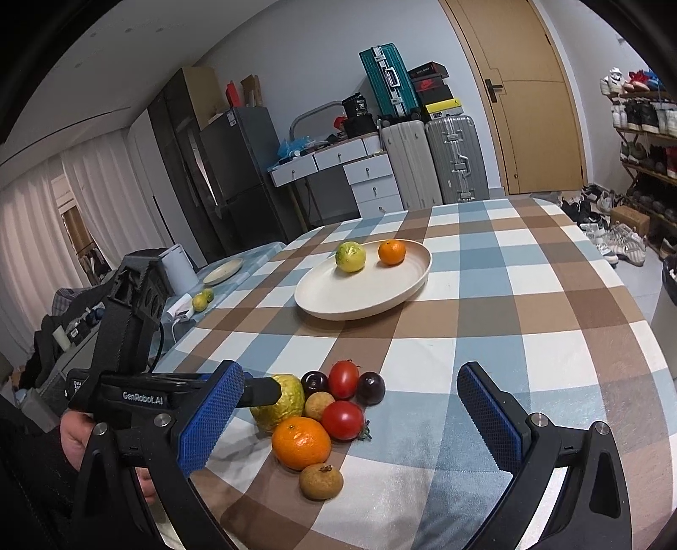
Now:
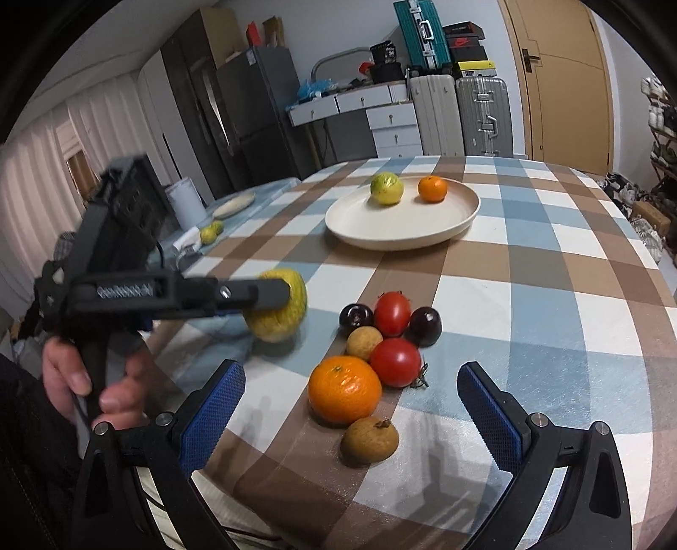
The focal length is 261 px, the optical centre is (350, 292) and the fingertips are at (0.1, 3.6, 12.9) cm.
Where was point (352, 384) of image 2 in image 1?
[301, 438]
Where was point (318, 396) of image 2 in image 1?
[278, 448]
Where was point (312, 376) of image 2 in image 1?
[274, 433]
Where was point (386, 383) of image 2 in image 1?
[335, 437]
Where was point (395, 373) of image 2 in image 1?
[341, 429]
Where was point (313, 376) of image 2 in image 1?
[274, 433]
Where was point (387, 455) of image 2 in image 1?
[334, 493]
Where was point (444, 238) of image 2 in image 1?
[399, 302]
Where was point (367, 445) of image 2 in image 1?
[313, 484]
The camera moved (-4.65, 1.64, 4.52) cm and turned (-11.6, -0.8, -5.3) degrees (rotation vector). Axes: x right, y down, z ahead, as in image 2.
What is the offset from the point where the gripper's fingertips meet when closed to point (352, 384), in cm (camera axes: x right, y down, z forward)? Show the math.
Match in image 1: (301, 438)
Lens distortion: too large to triangulate
Estimated depth ≈ 15.9 cm
Right of the camera ≈ 0.1 cm
Down from the camera ≈ 5.9 cm
From the fingertips = (right, down, depth) - fingertips = (0.1, 5.9, 15.9) - (0.1, 3.6, 12.9) = (0.0, 2.3, 3.0) cm
Between the fingers? no
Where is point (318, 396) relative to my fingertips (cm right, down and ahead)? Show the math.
Match in image 1: (278, 448)
Lens distortion: too large to triangulate
Estimated depth ≈ 15.9 cm
Right of the camera ≈ -2.1 cm
Down from the camera ≈ 6.8 cm
From the fingertips = (right, down, depth) - fingertips = (-2.1, 6.8, 15.9) - (0.1, 3.6, 12.9) = (-2.2, 3.2, 3.0) cm
Between the fingers? no
